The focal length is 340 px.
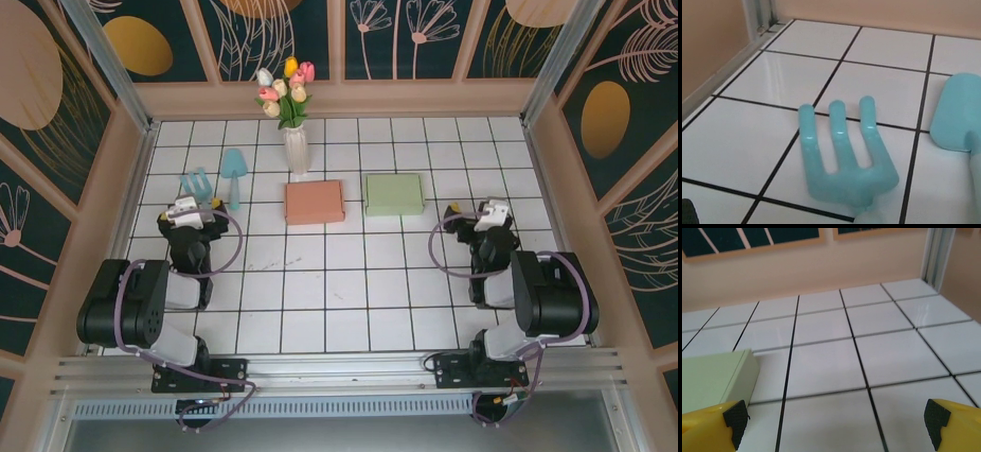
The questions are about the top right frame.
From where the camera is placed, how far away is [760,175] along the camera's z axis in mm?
261

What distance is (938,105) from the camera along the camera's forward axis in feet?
0.969

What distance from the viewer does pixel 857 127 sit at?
0.974 feet

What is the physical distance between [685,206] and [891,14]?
439 millimetres

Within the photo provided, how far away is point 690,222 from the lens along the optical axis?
0.316 ft

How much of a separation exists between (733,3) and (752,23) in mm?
45

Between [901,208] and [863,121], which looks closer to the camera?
[901,208]

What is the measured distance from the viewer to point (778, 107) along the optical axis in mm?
327

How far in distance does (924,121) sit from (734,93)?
0.189 m

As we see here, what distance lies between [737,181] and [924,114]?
0.169 metres

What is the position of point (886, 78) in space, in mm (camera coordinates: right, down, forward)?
(60, -36, 360)

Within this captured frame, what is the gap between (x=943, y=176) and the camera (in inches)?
9.88

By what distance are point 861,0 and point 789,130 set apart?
0.880ft

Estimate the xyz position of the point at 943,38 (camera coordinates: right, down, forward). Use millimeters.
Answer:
(146, -96, 429)

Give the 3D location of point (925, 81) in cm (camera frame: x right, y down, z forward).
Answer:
(9.9, -3.2, 35.1)

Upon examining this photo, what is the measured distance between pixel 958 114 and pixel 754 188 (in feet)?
0.569

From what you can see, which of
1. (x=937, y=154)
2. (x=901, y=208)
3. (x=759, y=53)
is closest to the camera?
(x=901, y=208)

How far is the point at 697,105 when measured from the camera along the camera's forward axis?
337mm

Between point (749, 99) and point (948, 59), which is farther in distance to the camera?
point (948, 59)

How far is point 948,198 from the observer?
0.235 m

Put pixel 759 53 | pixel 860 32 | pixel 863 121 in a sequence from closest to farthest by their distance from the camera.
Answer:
pixel 863 121 → pixel 759 53 → pixel 860 32

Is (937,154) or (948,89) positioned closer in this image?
(937,154)

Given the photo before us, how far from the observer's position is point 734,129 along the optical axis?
305mm
